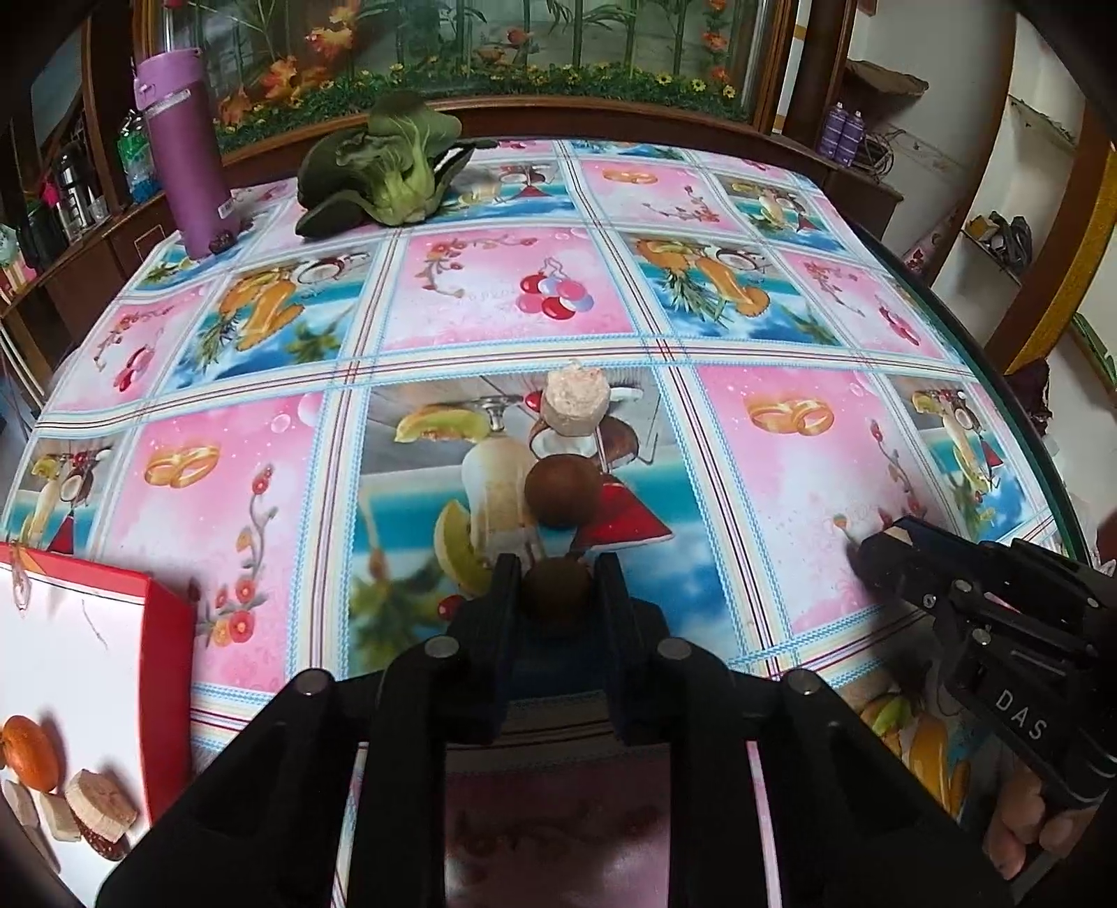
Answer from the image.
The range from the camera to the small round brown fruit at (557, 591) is 105 millimeters.
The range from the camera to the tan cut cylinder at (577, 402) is 146 millimeters.
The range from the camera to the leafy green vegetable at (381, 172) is 214 millimeters.
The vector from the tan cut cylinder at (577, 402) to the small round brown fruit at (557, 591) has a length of 67 millimeters.
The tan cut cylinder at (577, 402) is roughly 24 millimeters across.
